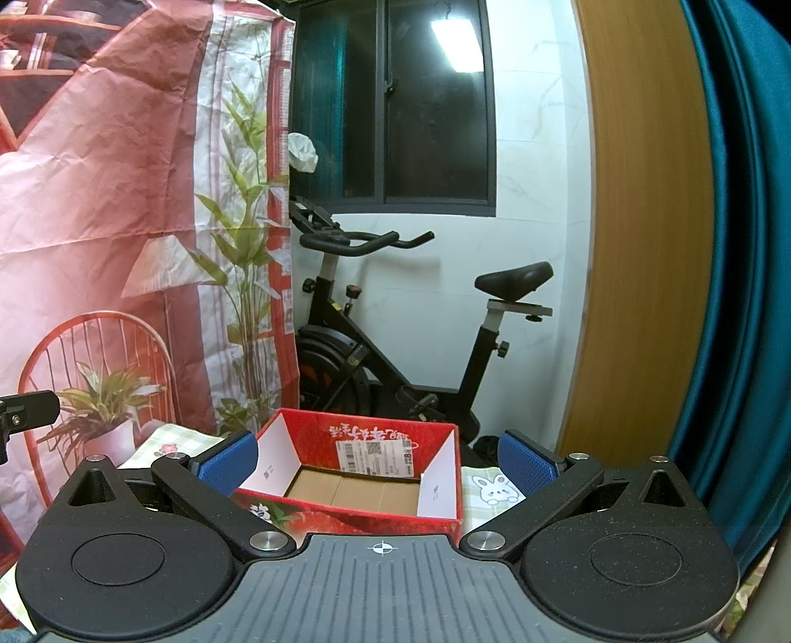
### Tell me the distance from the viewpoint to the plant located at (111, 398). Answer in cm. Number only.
63.1

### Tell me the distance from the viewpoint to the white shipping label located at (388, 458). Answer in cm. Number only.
62.2

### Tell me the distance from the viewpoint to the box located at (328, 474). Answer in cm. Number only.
64.6

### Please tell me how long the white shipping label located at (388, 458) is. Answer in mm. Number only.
132

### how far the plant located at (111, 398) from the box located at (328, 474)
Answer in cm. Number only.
49.3

